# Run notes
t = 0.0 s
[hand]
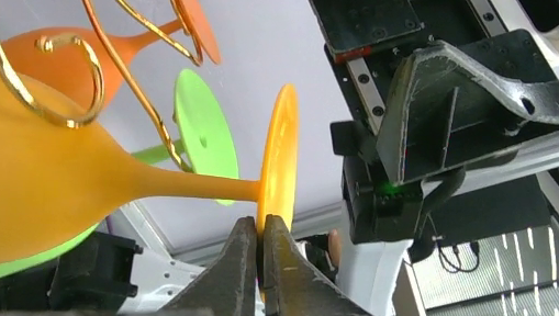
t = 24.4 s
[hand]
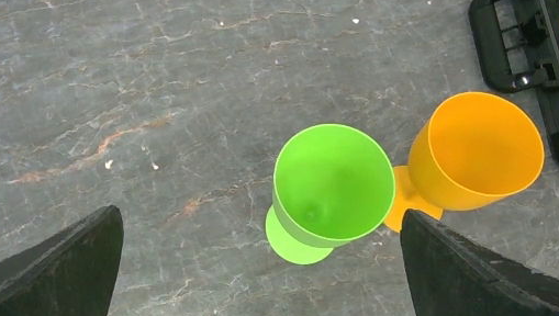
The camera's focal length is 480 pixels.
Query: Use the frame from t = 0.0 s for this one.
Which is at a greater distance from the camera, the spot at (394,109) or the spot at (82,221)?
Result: Of the spot at (394,109) and the spot at (82,221), the more remote from the camera is the spot at (394,109).
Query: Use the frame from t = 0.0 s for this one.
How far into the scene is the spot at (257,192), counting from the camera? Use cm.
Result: The distance between the lens and the spot at (257,192) is 15.6 centimeters.
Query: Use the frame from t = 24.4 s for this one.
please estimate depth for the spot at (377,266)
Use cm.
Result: The spot at (377,266) is at a depth of 47.0 centimeters.
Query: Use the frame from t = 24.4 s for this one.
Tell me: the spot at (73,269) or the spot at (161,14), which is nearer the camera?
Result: Between the spot at (73,269) and the spot at (161,14), the one closer to the camera is the spot at (73,269).
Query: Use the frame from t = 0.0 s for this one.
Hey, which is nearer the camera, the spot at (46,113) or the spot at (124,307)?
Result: Of the spot at (124,307) and the spot at (46,113), the one nearer the lens is the spot at (46,113).
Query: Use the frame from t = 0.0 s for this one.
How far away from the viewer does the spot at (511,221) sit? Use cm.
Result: The photo places the spot at (511,221) at a depth of 91.3 centimeters.
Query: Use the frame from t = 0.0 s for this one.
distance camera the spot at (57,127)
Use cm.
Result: Measured from the camera, the spot at (57,127) is 16.1 centimeters away.
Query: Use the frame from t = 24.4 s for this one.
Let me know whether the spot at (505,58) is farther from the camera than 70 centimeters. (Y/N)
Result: N
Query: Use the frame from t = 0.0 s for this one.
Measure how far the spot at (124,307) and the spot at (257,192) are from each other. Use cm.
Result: In the real scene, the spot at (124,307) and the spot at (257,192) are separated by 35.7 centimeters, point to point.
